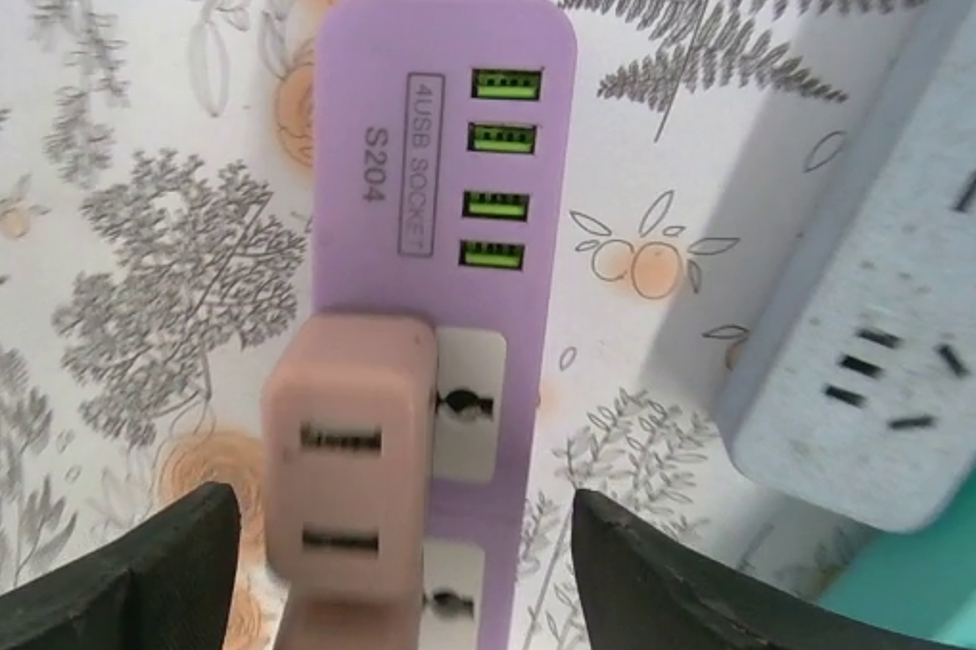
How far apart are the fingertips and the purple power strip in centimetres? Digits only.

8.4

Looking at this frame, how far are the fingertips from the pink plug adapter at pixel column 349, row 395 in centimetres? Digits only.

4.2

